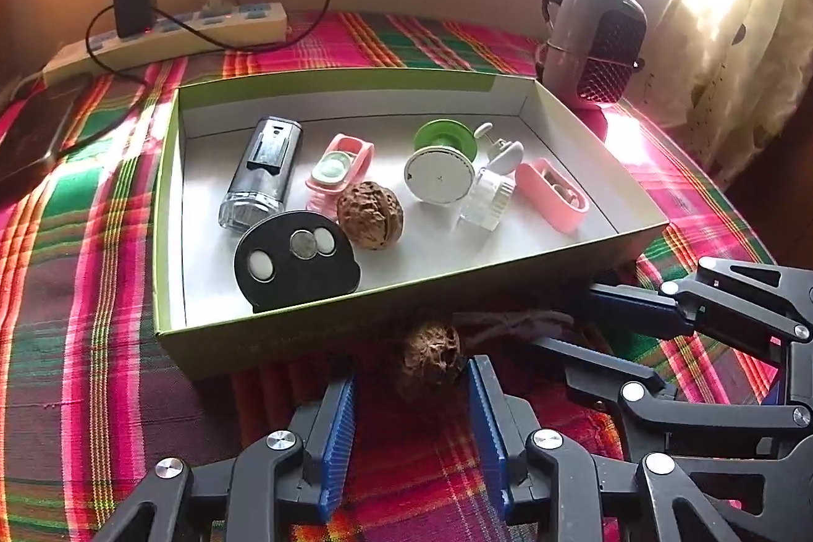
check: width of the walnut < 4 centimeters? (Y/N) Y
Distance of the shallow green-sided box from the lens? 13.4 centimeters
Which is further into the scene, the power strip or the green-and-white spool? the power strip
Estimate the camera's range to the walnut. 14.5 centimeters
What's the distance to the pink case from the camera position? 19.4 centimeters
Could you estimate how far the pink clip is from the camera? 15.7 centimeters
